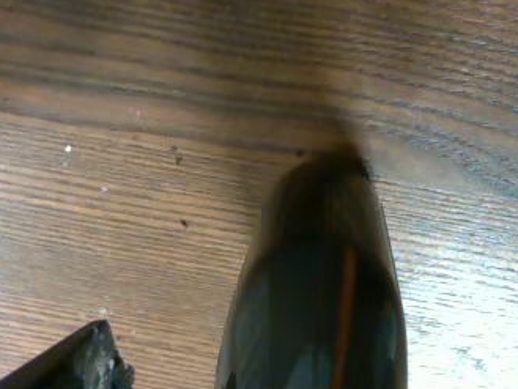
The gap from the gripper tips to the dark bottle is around 0.024 m.
